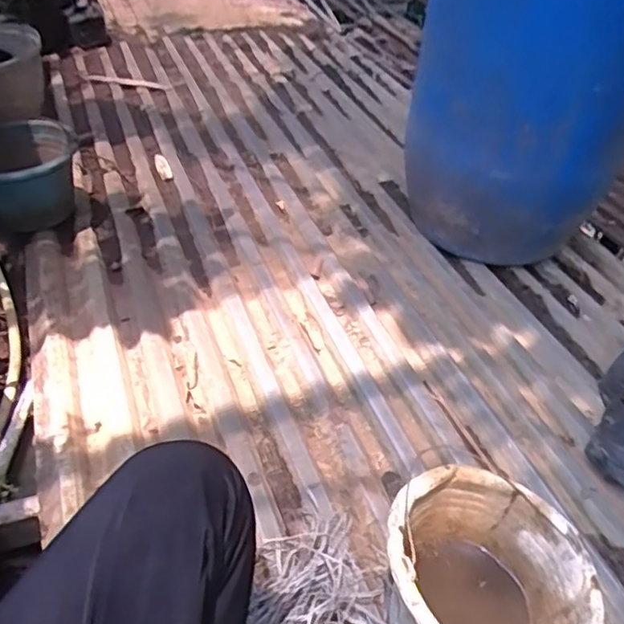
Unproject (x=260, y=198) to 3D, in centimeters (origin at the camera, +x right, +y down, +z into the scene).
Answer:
(-12.1, -26.7, 151.6)

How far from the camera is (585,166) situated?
49.53 inches

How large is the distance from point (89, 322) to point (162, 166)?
0.546 m

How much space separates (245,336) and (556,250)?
0.745 m

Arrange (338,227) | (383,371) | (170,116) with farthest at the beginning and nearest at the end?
(170,116)
(338,227)
(383,371)

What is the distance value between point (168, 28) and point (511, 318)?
167.3 centimetres

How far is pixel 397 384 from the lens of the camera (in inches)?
43.12

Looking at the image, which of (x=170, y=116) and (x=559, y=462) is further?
(x=170, y=116)

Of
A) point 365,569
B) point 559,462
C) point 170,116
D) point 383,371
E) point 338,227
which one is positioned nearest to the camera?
point 365,569

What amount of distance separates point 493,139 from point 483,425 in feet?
1.899

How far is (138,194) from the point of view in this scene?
1470 mm

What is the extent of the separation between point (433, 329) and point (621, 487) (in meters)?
0.427

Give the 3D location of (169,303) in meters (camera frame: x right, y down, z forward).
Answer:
(-0.269, -0.014, 1.198)

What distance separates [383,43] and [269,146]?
3.339 feet

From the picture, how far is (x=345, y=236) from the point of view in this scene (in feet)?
4.698

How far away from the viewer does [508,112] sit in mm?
1234

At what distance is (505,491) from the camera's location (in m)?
0.753

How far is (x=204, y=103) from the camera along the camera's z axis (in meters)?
1.859

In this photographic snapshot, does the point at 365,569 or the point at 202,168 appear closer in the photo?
the point at 365,569

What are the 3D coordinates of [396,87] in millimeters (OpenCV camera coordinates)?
(276, -732, 2101)

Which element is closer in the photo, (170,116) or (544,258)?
(544,258)

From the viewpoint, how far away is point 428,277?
1363mm

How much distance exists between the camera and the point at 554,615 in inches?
26.76
